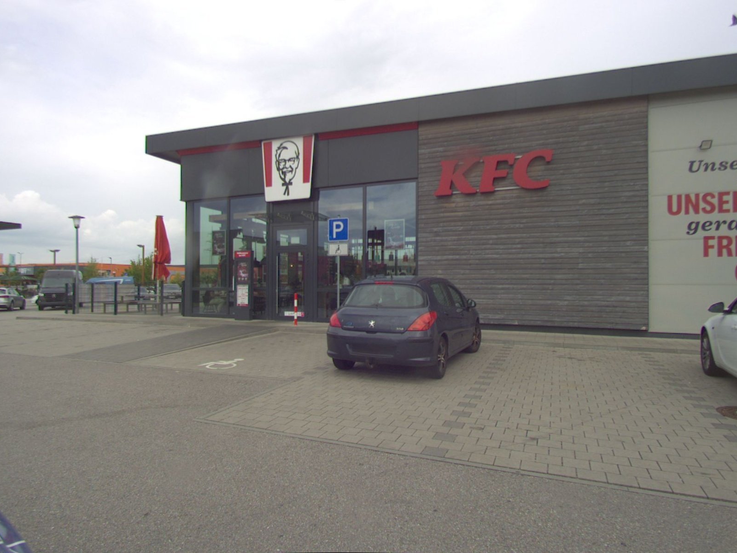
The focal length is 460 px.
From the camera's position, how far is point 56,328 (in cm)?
1377

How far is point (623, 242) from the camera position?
11061 mm

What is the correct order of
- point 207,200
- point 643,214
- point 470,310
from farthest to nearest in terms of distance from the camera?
point 207,200
point 643,214
point 470,310

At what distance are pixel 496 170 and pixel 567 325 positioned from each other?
4135 millimetres

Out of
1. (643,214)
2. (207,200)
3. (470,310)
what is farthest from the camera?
(207,200)

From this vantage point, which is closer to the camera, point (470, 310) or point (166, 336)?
point (470, 310)

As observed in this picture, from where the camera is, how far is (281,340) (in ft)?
35.8

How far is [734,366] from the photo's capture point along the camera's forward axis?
6.27 metres

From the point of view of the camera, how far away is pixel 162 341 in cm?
1038

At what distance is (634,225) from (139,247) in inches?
1956

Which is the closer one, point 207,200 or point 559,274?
point 559,274

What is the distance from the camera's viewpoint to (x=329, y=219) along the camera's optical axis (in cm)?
1250

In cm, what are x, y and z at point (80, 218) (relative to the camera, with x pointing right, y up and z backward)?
(-1234, 243, -1904)

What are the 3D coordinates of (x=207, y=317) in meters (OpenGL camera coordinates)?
(-5.62, -1.39, -15.74)

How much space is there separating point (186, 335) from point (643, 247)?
11.2m

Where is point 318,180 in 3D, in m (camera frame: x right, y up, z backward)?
(-1.58, 2.87, -14.14)

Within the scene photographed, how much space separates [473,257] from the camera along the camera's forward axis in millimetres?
12318

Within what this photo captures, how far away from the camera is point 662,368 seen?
24.6 feet

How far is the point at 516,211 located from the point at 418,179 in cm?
272

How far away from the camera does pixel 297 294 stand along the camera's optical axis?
43.9ft

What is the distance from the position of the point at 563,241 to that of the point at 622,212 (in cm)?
140

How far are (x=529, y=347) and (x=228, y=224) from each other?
10407 mm

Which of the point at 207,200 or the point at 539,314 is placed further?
the point at 207,200
